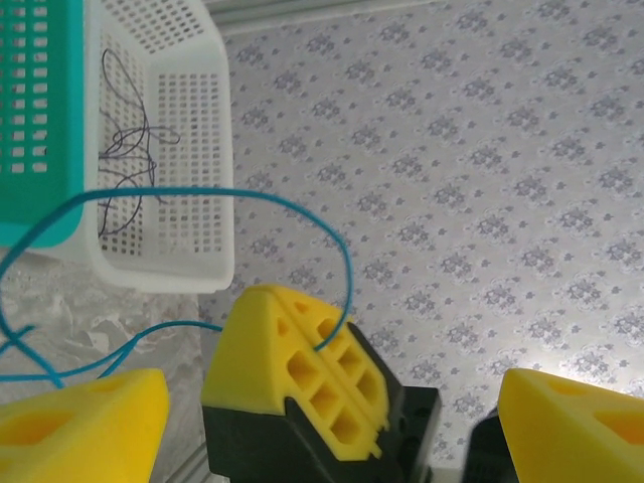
Operator: Tell me the sideways offset of the teal basket seen at column 41, row 30 relative to the end effector.
Robot: Probably 19 centimetres left.
Operator: How much does the wrist need to advance for the fingertips to be even with the teal basket seen at column 41, row 30?
Robot: Still 22 centimetres.
